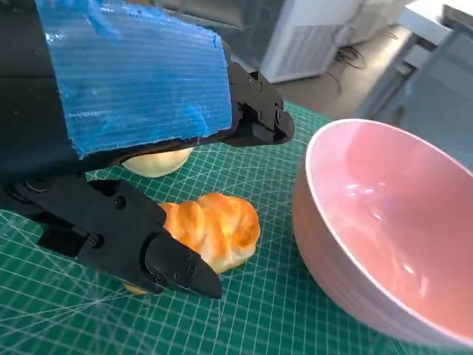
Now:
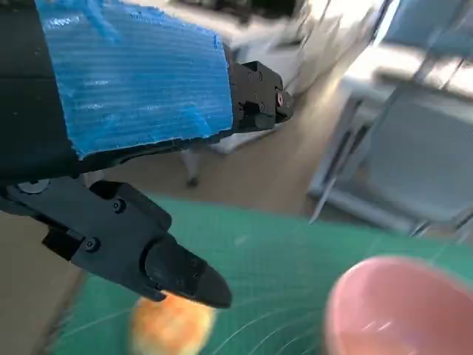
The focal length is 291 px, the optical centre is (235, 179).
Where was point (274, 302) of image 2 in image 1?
[261, 160]
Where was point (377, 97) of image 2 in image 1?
[438, 36]
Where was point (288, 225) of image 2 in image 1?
[297, 111]
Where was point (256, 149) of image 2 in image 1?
[292, 89]
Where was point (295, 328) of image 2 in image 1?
[275, 183]
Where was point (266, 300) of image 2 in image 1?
[254, 156]
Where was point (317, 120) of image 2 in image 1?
[366, 77]
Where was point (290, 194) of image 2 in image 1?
hidden
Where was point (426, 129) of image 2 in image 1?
out of view
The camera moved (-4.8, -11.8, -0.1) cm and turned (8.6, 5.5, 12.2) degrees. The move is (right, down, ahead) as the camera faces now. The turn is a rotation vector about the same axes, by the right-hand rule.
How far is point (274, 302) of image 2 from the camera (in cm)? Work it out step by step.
Match in image 1: (261, 160)
Lens distortion: small
With the camera's turn undone = (261, 160) rotated by (-8.6, -5.5, -12.2) degrees = (233, 201)
Parallax in y = 201 - 302 = -101 px
Pixels from centre = 201 - 179 = 22 px
Depth = (focal length · move down - pixels from centre · move ahead) / parallax = (291 · (-11.8) - 22 · (-0.1)) / (-101) = (-3433.8 - (-2.2)) / (-101) = -3431.6 / (-101) = 34.0 cm
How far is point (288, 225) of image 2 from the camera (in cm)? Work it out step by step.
Match in image 1: (297, 111)
Lens distortion: small
With the camera's turn undone = (297, 111) rotated by (-8.6, -5.5, -12.2) degrees = (257, 148)
Parallax in y = 148 - 225 = -77 px
Pixels from centre = 148 - 179 = -31 px
Depth = (focal length · move down - pixels from centre · move ahead) / parallax = (291 · (-11.8) - (-31) · (-0.1)) / (-77) = (-3433.8 - 3.1) / (-77) = -3436.9 / (-77) = 44.6 cm
